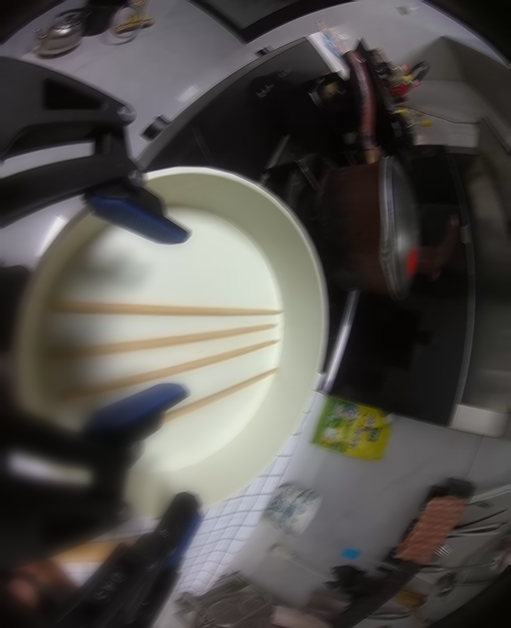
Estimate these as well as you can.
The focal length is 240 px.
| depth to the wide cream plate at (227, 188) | 6 inches |
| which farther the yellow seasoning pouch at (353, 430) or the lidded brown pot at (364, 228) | the yellow seasoning pouch |
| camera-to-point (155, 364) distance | 7 inches |
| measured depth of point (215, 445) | 10 inches |
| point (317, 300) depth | 10 inches |
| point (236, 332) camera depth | 10 inches |
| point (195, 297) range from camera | 8 inches |
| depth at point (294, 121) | 12 inches |
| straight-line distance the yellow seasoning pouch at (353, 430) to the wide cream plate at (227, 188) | 21 inches |
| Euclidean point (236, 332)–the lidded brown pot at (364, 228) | 7 inches |
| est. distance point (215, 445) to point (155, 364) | 5 inches |
